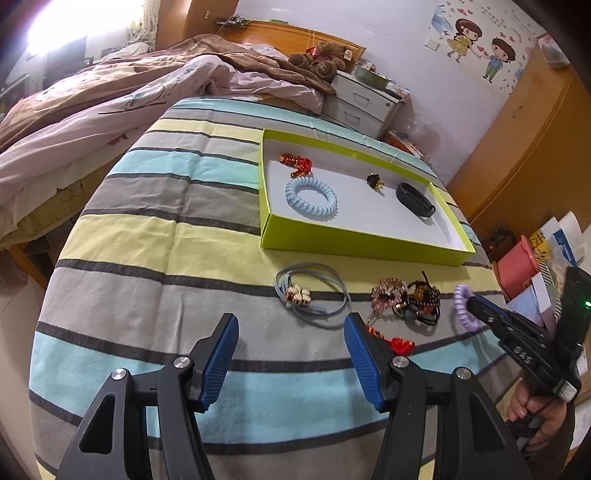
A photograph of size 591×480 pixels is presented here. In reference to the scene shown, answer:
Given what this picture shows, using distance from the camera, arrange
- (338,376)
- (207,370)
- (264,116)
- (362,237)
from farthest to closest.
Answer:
(264,116)
(362,237)
(338,376)
(207,370)

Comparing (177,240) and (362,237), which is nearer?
(177,240)

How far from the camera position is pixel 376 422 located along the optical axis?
117mm

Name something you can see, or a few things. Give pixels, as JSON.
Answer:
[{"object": "wooden wardrobe", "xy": [525, 140]}]

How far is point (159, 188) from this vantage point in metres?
0.167

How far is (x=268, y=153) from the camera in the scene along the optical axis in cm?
24.9

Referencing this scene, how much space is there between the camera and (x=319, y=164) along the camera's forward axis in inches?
10.69

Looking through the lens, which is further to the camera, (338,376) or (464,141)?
(464,141)

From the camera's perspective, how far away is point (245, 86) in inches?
27.69

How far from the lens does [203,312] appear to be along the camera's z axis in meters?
0.130

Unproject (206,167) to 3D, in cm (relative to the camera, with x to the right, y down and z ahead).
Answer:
(-8.8, -9.2, 20.5)

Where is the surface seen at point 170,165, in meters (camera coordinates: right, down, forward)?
(-0.122, -0.092, 0.189)

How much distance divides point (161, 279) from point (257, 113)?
0.330m

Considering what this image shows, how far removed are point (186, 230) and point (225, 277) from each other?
0.160 ft

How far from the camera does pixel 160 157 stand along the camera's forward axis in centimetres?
19.3

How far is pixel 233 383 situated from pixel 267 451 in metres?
0.046

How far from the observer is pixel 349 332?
0.354ft

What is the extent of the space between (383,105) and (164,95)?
1.093 metres
